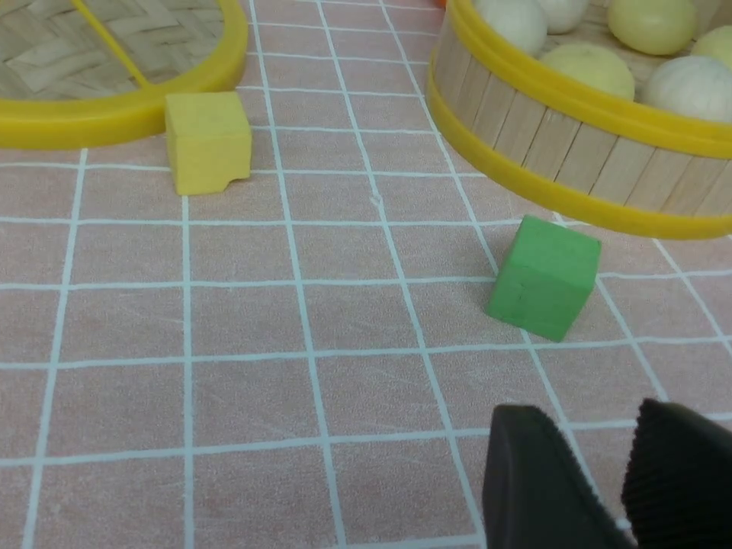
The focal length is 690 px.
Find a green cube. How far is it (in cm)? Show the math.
Pixel: (547, 278)
Edge pixels: (526, 330), (565, 227)
Size in the image = √((565 - 526)² + (330 - 227)²) = 110 px
Physical size ≈ 5.1 cm
Depth = focal length × physical size / size in the image = 690 × 5.1 / 110 = 32.0 cm
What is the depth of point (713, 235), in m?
0.39
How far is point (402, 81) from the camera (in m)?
0.47
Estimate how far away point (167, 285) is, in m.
0.31
